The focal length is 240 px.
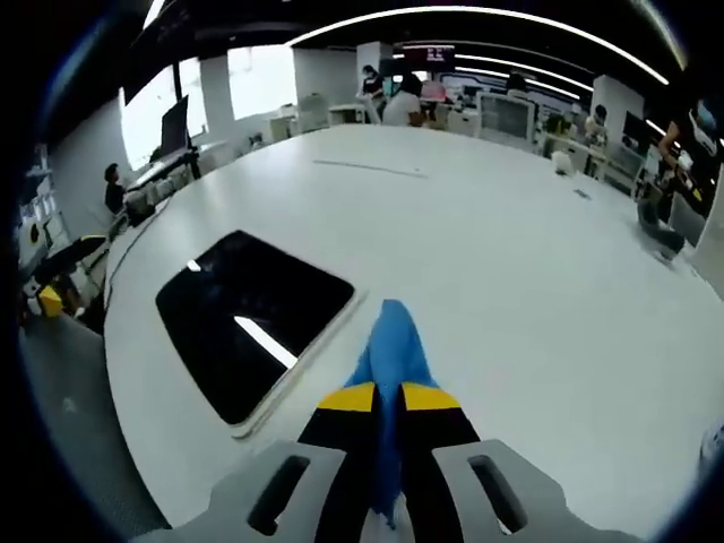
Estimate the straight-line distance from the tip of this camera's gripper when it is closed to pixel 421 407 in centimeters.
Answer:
4.5

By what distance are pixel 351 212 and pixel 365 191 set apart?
6.9 centimetres

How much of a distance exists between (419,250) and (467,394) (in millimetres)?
155

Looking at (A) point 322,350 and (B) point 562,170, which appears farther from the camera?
(B) point 562,170

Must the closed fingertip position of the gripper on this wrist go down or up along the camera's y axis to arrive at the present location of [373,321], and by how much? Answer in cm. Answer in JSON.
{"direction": "up", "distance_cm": 2.0}

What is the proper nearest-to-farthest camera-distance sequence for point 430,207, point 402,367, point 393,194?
point 402,367 < point 430,207 < point 393,194

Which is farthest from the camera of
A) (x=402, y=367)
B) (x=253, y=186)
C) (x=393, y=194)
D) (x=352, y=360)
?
(x=253, y=186)

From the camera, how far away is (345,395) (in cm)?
9.3

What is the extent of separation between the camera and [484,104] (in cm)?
129.2

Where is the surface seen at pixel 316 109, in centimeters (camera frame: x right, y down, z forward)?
(-87.8, -249.9, 286.2)

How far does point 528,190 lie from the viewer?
0.390 meters

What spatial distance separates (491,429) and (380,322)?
104mm

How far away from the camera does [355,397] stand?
0.297ft

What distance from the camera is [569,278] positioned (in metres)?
0.211

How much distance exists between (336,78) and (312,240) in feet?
21.821

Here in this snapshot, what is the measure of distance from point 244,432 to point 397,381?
0.112 metres

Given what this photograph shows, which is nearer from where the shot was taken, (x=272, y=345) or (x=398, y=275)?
(x=272, y=345)

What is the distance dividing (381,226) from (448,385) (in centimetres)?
19.9

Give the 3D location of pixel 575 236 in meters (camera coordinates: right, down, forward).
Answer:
(0.312, -0.062, 0.274)

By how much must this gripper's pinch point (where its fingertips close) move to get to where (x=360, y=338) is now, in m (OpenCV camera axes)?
(-0.022, -0.008, 0.049)

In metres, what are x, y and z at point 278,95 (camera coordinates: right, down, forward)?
(-2.134, -4.020, 3.872)

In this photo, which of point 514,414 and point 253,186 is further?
point 253,186

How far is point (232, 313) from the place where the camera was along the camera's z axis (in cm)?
18.9

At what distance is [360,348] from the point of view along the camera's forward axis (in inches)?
6.71

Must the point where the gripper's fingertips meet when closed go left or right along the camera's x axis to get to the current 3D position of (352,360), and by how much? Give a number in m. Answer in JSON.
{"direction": "left", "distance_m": 0.028}

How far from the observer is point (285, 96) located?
3.995 m

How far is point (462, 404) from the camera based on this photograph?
13.5 cm
